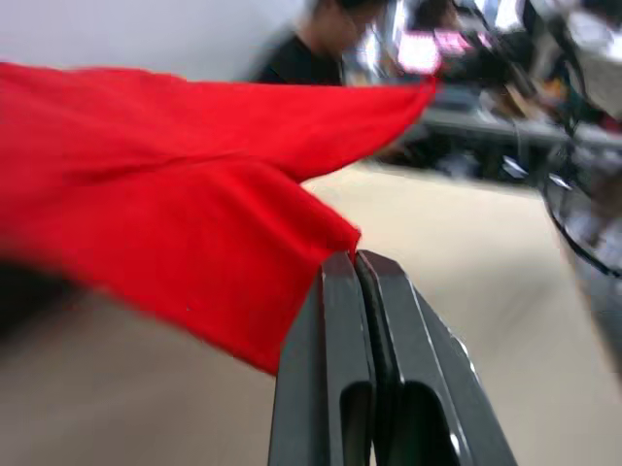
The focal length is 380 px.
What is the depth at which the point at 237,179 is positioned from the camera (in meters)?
0.130

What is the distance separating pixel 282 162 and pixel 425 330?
96 mm

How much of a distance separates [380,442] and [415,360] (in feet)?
0.052

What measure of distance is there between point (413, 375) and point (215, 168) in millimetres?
101

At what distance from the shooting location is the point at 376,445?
64 mm

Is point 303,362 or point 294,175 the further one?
point 294,175

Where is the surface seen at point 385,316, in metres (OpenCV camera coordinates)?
(0.013, 0.015, 0.067)

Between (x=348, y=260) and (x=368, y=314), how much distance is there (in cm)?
1.6

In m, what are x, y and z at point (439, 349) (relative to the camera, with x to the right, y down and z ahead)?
(0.022, 0.020, 0.064)

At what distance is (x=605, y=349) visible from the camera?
372mm

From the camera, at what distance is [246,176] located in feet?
0.426

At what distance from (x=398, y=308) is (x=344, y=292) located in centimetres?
1.0

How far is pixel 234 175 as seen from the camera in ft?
0.429

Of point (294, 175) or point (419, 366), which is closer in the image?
point (419, 366)

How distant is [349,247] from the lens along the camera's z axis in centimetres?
10.8

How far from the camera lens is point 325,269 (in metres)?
0.079

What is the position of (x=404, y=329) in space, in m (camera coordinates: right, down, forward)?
(0.016, 0.017, 0.065)

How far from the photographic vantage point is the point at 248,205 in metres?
0.123

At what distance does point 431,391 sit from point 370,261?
0.032m

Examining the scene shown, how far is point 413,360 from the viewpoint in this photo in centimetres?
6.1
